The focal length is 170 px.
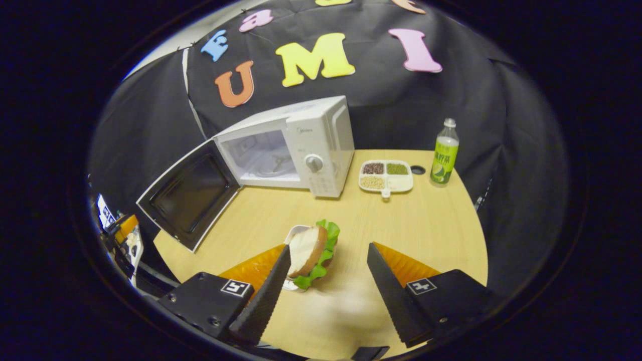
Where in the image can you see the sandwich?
(311, 250)

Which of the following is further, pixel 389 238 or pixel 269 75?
pixel 269 75

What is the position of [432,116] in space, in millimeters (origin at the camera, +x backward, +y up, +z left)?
(-503, 331, -465)

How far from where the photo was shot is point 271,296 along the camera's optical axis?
0.077m

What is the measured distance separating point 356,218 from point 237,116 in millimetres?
945

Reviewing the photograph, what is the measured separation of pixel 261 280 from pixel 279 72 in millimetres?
878

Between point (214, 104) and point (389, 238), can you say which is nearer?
point (389, 238)

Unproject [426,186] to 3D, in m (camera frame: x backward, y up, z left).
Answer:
(-0.388, -0.006, -0.296)

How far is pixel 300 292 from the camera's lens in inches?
9.29

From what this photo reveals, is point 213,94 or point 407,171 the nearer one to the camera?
point 407,171

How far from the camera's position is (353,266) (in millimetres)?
266

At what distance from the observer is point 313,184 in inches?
16.42

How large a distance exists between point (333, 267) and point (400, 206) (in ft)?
0.752

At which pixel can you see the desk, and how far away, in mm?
[426,225], 291 mm

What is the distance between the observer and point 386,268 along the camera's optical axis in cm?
9.3

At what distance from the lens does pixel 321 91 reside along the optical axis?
61.2cm

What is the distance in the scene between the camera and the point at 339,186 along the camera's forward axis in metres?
0.415

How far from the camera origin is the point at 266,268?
0.099 metres

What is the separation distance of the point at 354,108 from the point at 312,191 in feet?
1.541
